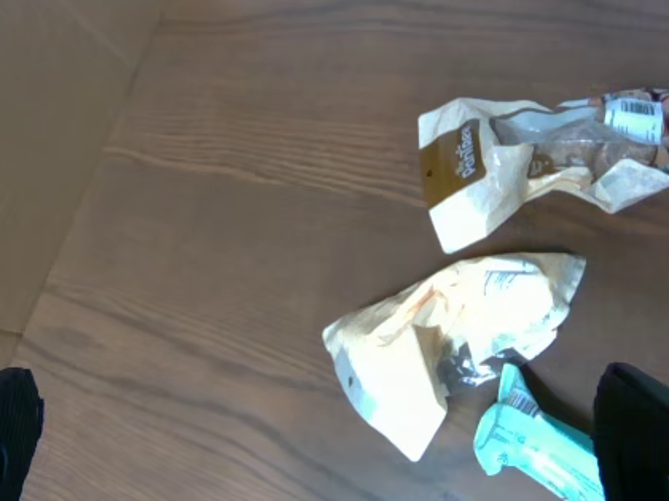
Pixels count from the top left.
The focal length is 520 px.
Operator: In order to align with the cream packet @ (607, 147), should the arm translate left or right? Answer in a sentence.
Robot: Relative to my fingers, the cream packet @ (607, 147) is on my right.
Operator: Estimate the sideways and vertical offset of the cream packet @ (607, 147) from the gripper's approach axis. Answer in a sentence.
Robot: In gripper coordinates, pointing the fingers straight at the cream packet @ (607, 147) calls for a shift of 244 millimeters right and 51 millimeters down.
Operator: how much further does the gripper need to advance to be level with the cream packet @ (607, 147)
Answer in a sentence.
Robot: In the gripper's forward direction, the gap from the tips to the cream packet @ (607, 147) measures 302 millimeters.
